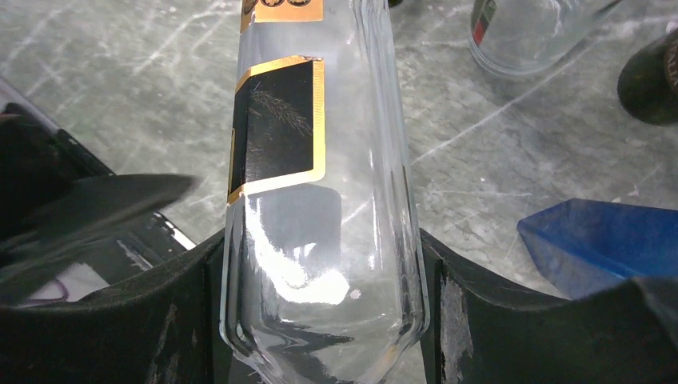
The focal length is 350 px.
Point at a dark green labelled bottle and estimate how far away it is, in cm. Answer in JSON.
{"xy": [648, 78], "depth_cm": 26.4}
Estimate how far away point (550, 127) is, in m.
0.33
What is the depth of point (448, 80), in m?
0.34
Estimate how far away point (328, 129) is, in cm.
12.0
